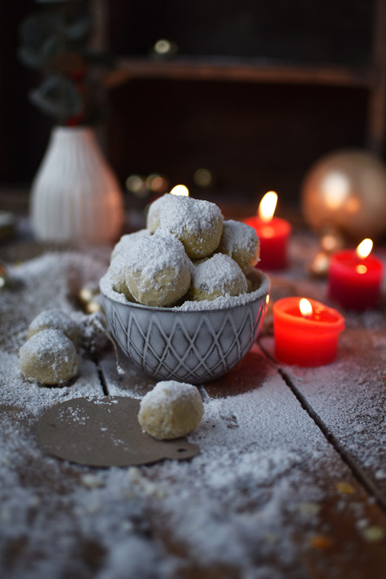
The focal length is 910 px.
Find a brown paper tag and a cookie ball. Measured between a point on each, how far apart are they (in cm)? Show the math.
Brown paper tag: at (104, 434), depth: about 46.3 cm
Cookie ball: at (158, 270), depth: about 47.1 cm
Offset in the image plane: about 8.8 cm
Depth offset = 47.1 - 46.3 = 0.8 cm
Total distance = sqrt(offset in the image plane^2 + depth offset^2) = sqrt(8.8^2 + 0.8^2) = 8.8 cm
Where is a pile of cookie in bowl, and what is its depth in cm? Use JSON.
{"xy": [185, 290], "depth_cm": 48.5}
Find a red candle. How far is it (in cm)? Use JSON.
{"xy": [270, 234], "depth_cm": 75.1}
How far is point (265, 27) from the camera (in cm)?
95.2
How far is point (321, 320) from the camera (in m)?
0.554
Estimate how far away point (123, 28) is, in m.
0.950
